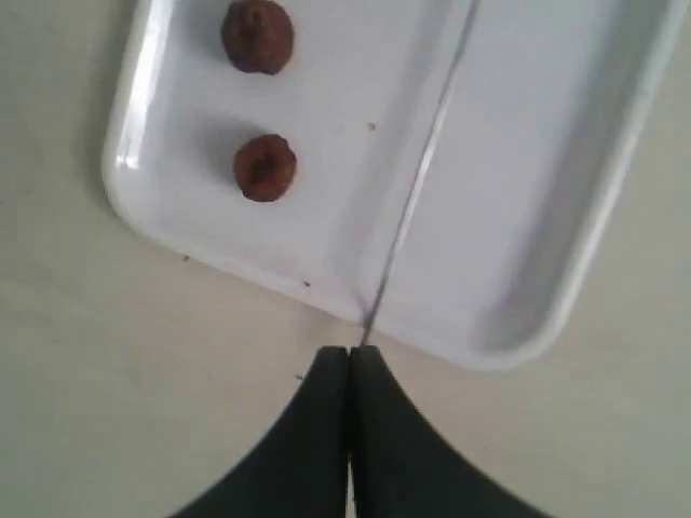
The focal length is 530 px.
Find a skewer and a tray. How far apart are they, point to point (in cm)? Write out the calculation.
Skewer: at (416, 183), depth: about 21.5 cm
Tray: at (518, 162), depth: about 20.7 cm
Offset across the image: about 3.9 cm
Depth offset = 21.5 - 20.7 = 0.8 cm
Distance = sqrt(offset across the image^2 + depth offset^2) = sqrt(3.9^2 + 0.8^2) = 4.0 cm
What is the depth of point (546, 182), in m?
0.206
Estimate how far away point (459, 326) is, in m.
0.217
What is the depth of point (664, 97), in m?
0.196
